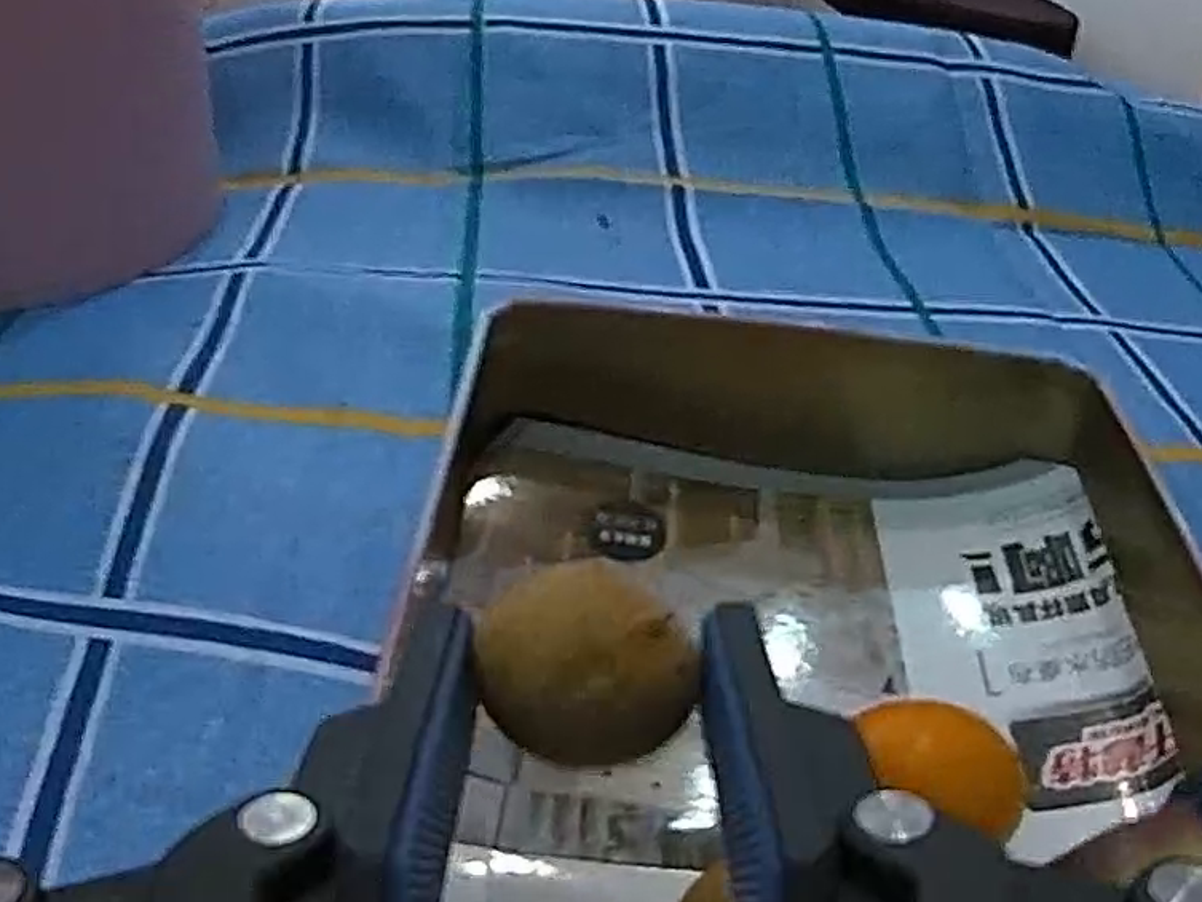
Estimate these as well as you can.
> teleop here, will the yellow-brown round fruit near (589, 668) fit between the pads at 1.3 cm open?
A: Yes
B: No
B
